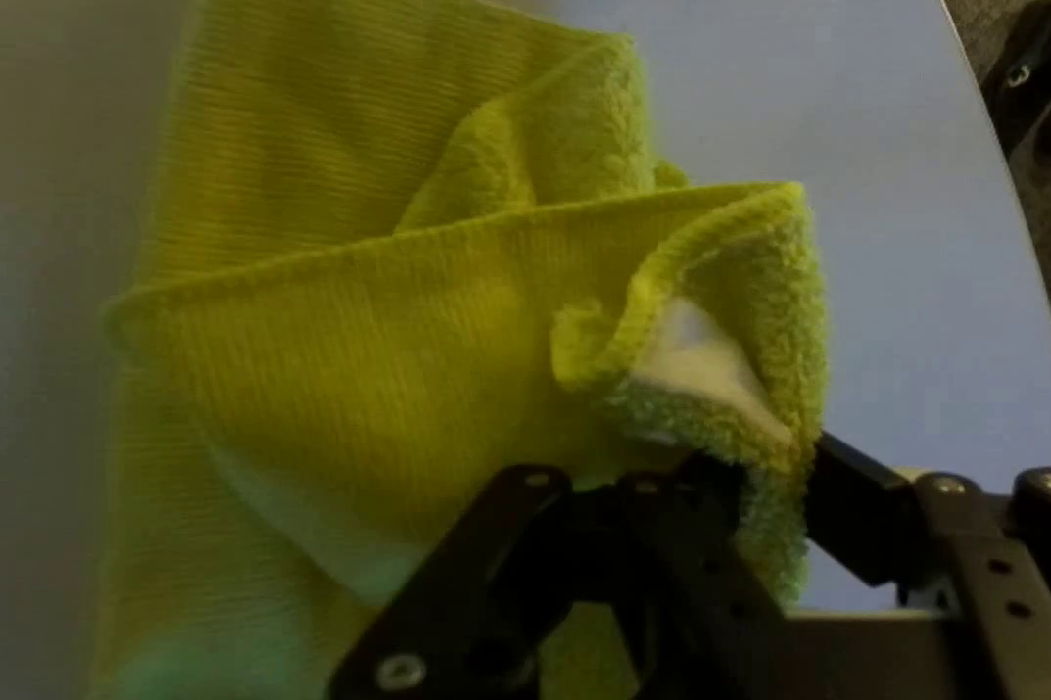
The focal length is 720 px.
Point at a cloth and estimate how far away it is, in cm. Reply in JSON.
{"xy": [393, 339], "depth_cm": 13.7}
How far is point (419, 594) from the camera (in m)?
0.096
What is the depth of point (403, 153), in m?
0.164
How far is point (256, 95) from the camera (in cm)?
15.0
